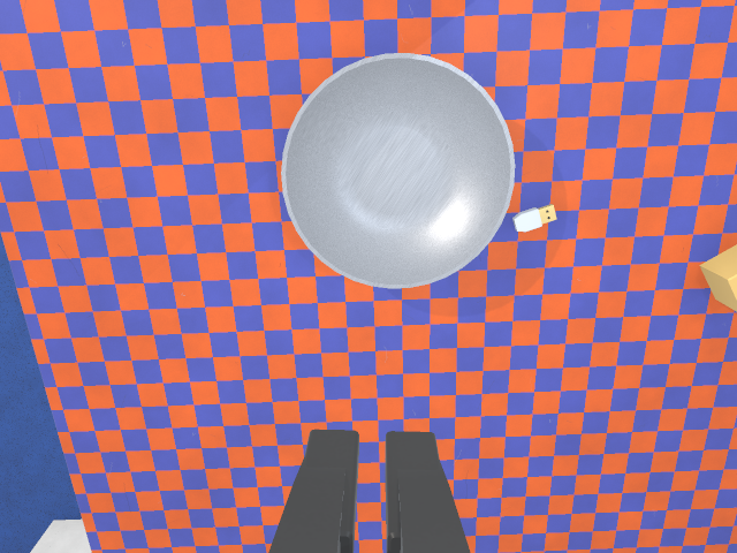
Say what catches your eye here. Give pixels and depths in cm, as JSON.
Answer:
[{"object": "bowl", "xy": [397, 171], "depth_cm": 38.0}, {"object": "USB stick", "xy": [533, 218], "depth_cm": 39.0}]

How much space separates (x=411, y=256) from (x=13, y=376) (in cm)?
141.4

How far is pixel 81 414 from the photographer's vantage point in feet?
1.48

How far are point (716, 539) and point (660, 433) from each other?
149mm

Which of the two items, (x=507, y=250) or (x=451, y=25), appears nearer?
(x=451, y=25)

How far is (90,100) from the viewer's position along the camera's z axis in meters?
0.36

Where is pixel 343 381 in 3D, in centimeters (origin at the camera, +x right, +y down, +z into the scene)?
(-2.1, 9.1, 44.4)

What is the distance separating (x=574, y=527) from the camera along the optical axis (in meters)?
0.50

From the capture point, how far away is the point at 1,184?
0.39 metres

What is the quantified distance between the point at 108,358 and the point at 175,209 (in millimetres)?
147

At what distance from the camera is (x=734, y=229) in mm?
403

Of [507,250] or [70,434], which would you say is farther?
[70,434]

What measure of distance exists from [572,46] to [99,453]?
51.3 centimetres

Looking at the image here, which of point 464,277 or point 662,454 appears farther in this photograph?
point 662,454

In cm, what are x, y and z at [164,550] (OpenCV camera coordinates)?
(-20.1, 26.9, 50.6)

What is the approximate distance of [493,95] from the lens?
36.7cm

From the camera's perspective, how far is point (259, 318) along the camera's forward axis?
1.389 ft

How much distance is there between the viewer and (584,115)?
1.223 ft
